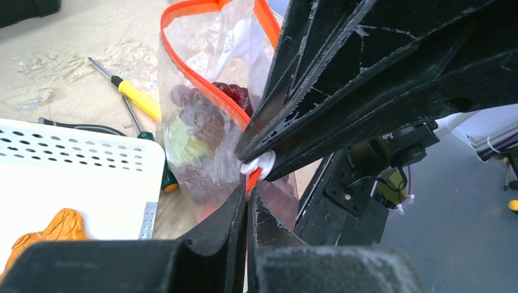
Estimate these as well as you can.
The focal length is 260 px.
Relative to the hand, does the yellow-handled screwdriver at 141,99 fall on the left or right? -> left
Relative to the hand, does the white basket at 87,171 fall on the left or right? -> left
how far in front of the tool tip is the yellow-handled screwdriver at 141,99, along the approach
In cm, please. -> 21.6
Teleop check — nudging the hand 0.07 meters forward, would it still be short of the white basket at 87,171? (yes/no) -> yes
